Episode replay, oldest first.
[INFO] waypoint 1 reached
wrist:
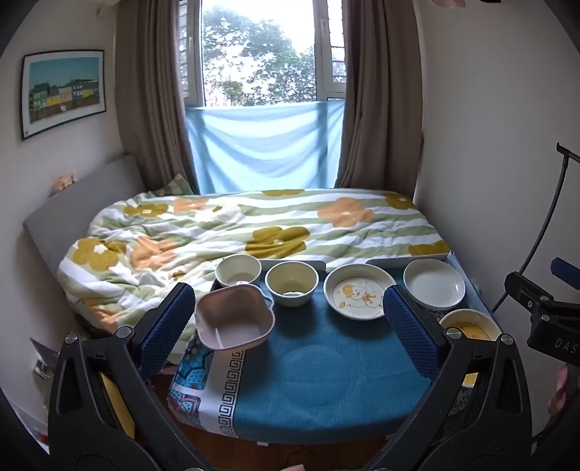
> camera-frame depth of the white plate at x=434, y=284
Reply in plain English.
Depth: 52 centimetres.
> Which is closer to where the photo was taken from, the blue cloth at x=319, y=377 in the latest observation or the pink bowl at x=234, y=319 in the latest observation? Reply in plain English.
Closer: the blue cloth
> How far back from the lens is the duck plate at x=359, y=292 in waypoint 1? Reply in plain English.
Around 53 centimetres.
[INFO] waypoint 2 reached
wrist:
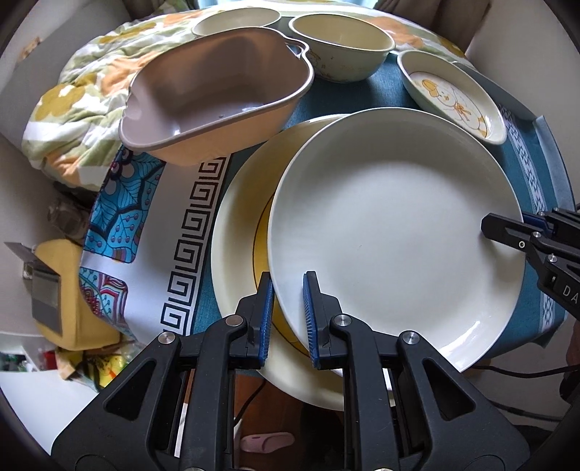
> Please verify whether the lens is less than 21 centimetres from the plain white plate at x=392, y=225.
Yes
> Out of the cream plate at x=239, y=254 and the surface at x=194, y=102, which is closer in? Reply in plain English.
The cream plate at x=239, y=254 is closest.
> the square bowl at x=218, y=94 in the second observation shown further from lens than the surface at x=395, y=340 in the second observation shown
Yes
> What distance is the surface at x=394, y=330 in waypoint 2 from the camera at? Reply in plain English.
Around 11 centimetres.
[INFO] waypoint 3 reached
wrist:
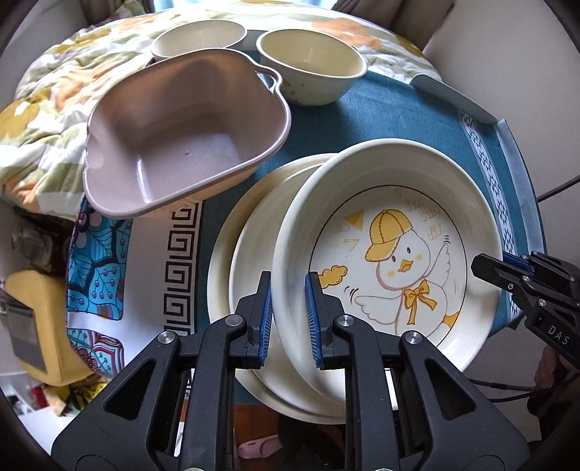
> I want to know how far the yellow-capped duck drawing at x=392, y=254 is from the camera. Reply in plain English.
I'd say 14 centimetres.
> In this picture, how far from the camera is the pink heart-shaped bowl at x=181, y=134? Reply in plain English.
Maybe 19 centimetres.
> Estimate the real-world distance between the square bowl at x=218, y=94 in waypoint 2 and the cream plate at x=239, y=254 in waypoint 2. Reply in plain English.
Roughly 18 centimetres.
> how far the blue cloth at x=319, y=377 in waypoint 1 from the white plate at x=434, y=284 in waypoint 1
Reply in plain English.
roughly 41 centimetres
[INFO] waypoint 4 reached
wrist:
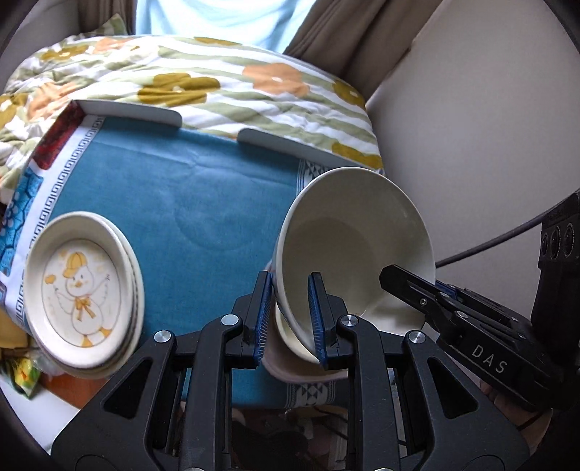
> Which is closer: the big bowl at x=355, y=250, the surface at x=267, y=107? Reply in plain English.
The big bowl at x=355, y=250 is in front.
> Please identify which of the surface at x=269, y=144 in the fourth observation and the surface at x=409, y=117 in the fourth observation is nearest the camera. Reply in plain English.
The closer one is the surface at x=269, y=144 in the fourth observation.
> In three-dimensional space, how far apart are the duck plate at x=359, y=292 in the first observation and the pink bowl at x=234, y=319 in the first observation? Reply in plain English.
About 31 centimetres.
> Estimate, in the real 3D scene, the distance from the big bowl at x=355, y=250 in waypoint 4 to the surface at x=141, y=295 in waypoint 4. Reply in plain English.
Straight line: 21 centimetres.
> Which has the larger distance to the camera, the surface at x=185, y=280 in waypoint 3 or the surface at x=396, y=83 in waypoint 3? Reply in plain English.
The surface at x=396, y=83 in waypoint 3 sits farther back.
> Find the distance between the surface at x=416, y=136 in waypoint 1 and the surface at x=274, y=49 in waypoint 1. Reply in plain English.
Close to 117 centimetres.
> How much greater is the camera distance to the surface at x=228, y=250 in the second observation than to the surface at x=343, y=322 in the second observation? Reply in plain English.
Around 5 centimetres, I think.
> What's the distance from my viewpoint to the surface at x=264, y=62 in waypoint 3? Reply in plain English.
Estimated at 17 centimetres.
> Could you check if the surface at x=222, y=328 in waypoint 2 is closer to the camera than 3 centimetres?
No
